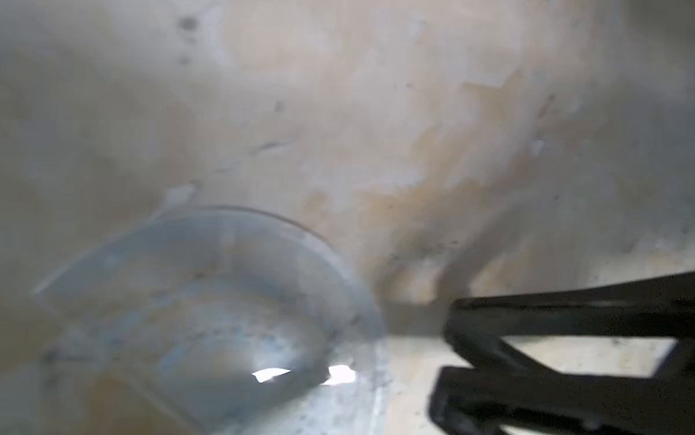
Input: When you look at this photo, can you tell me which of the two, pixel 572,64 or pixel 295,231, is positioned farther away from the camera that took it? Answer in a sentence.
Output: Depth comparison of pixel 572,64 and pixel 295,231: the farther is pixel 572,64.
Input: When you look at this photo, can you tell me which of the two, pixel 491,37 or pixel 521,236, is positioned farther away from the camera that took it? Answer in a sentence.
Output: Depth comparison of pixel 491,37 and pixel 521,236: the farther is pixel 521,236.
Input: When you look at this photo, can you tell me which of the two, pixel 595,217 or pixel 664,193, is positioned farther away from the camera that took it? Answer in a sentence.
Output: Depth comparison of pixel 595,217 and pixel 664,193: the farther is pixel 664,193.
